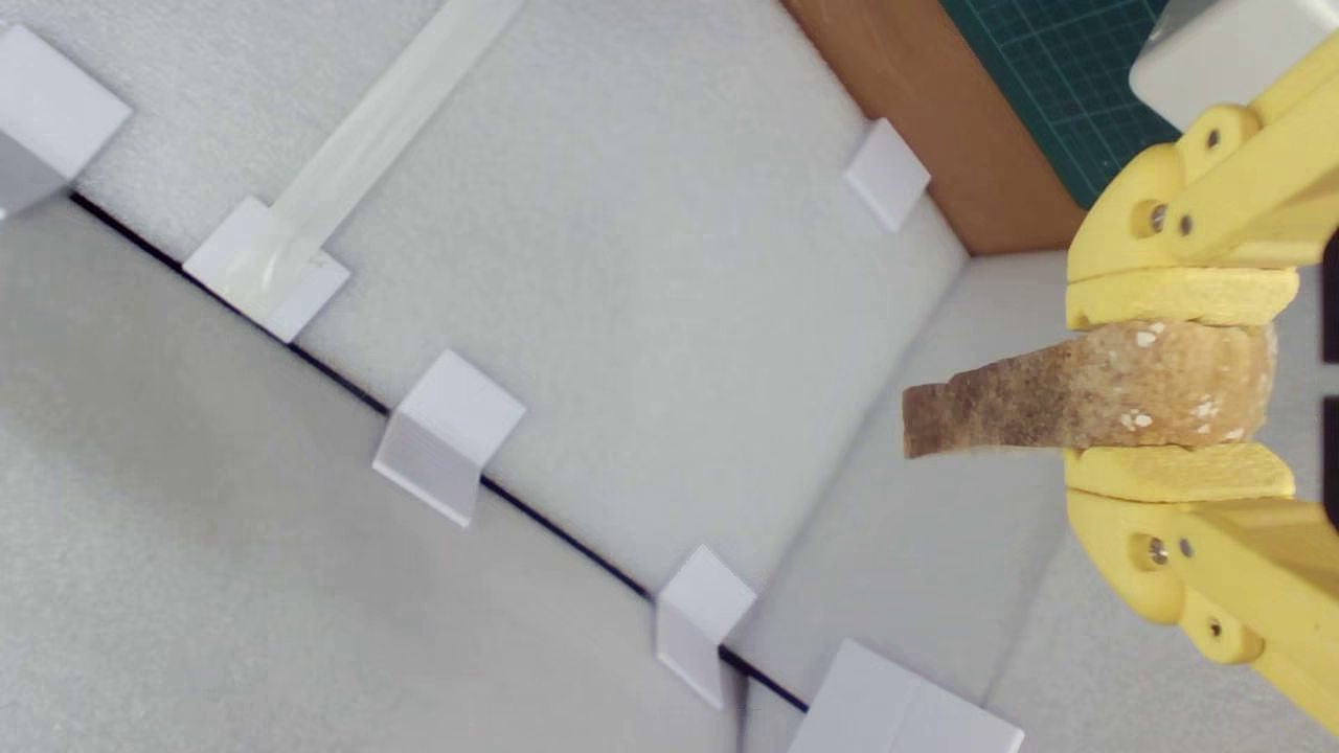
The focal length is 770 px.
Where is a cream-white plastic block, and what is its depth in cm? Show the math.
Pixel: (457, 414)
Opposite edges: (402, 402), (488, 459)
Size in pixels = √((488 - 402)² + (459 - 402)²) = 103 px
Actual size ≈ 7.5 cm
Distance from the camera = focal length · actual size / size in pixels = 770 · 7.5 / 103 = 56.1 cm
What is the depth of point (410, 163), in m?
0.521
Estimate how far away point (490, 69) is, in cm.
53.7
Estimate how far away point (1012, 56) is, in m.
0.555
